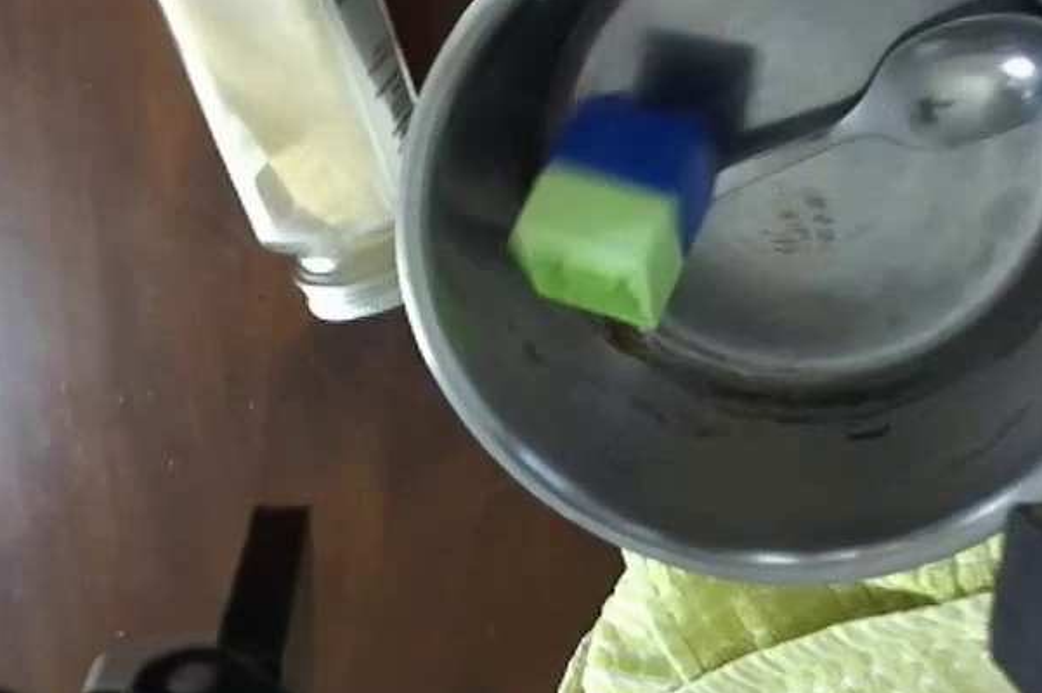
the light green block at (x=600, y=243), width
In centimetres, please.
3.8 centimetres
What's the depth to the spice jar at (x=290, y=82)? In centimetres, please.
31.5 centimetres
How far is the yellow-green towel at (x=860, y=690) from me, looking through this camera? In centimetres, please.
37.3 centimetres
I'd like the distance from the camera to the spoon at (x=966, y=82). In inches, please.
10.2 inches
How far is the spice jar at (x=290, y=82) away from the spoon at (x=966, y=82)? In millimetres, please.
154 millimetres
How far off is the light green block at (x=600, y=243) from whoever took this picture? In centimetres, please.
28.5 centimetres
